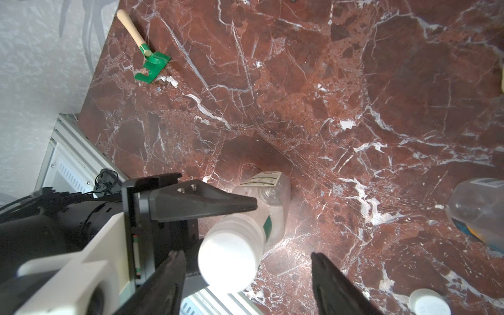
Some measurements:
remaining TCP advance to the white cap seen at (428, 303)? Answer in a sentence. In the pointing direction, the distance still to close between the jaws and the white cap seen at (428, 303) is 7.3 centimetres.
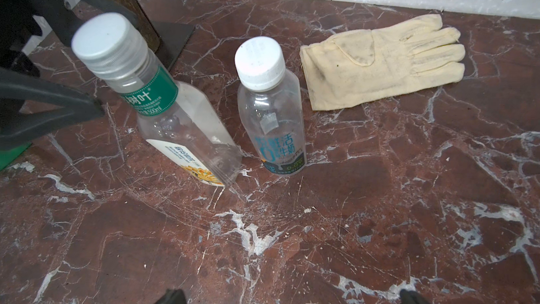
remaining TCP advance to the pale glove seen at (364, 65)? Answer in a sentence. In the pointing direction, the distance still to close between the jaws and the pale glove seen at (364, 65) is 33.8 centimetres.
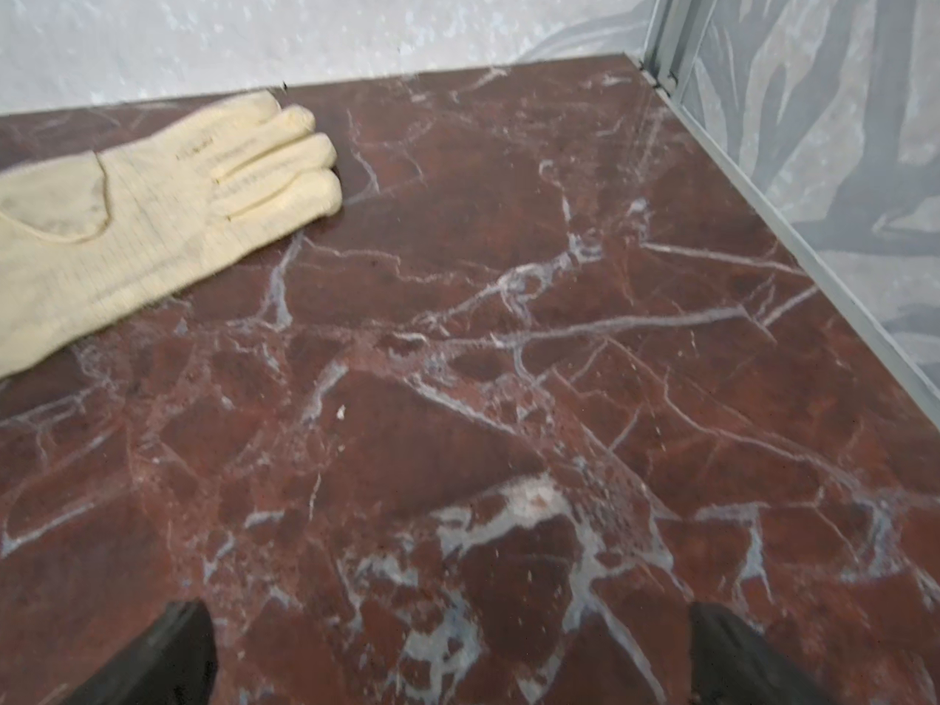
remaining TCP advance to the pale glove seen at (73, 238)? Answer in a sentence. In the pointing direction, the distance still to close between the jaws and the pale glove seen at (73, 238) is 20.3 centimetres.
